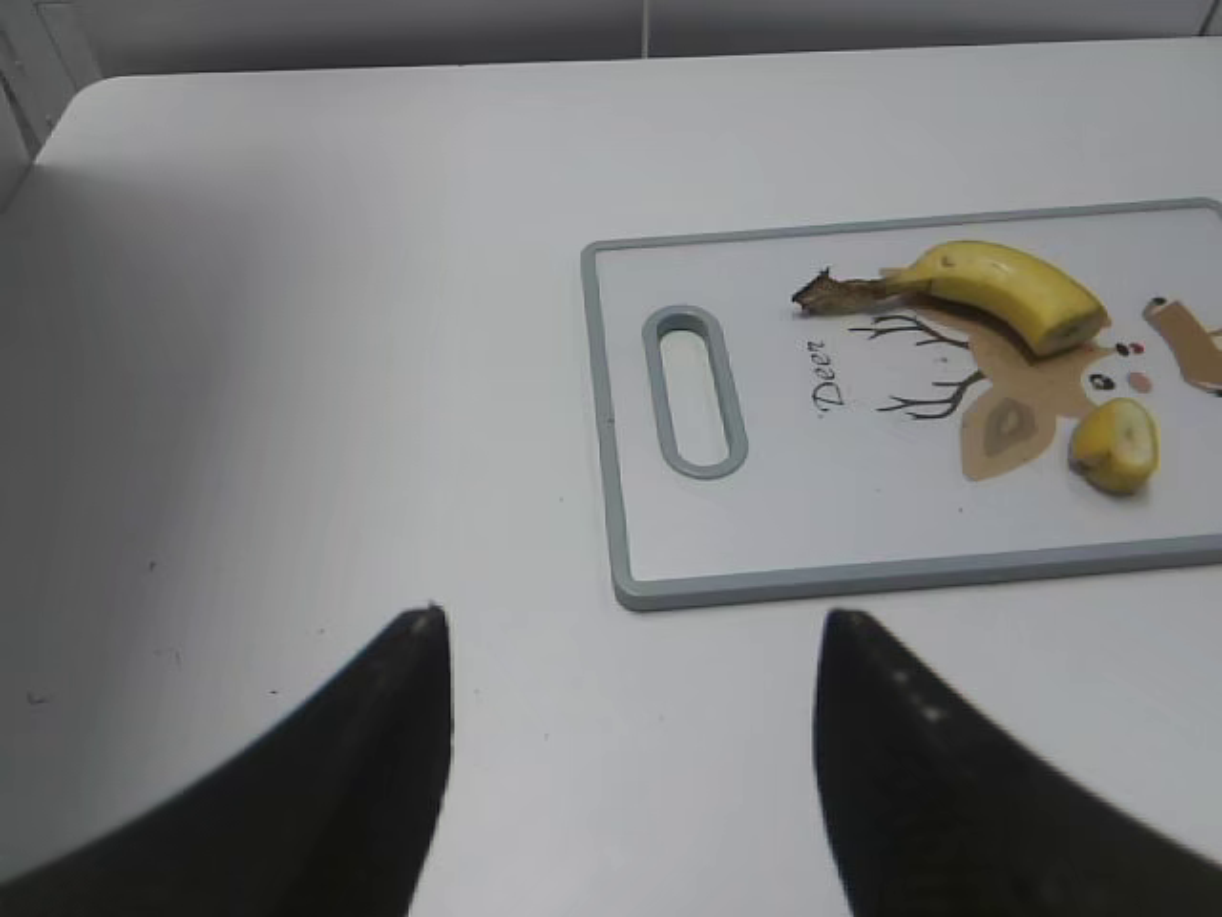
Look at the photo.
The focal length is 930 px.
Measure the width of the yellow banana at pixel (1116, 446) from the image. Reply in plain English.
My estimate is 1.5 inches.
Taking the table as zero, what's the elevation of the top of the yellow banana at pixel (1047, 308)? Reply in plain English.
Its top is 1.4 inches up.
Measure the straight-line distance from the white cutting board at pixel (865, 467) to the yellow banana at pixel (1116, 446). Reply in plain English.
Roughly 4.0 inches.
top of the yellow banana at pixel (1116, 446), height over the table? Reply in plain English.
It reaches 1.0 inches.
